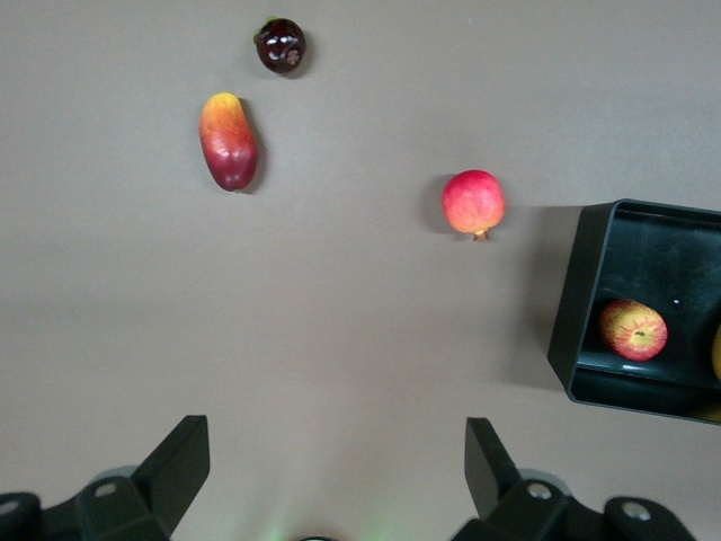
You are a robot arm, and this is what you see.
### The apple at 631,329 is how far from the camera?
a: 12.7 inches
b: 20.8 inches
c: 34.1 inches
b

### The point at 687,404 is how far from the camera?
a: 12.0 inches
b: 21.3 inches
b

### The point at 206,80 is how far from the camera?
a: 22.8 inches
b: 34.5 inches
a

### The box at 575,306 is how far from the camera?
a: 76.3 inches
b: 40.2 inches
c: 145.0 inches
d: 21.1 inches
d

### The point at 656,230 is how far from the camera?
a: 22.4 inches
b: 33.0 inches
a

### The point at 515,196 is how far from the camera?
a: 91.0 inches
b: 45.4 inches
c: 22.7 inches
c

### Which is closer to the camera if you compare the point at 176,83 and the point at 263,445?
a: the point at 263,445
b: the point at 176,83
b

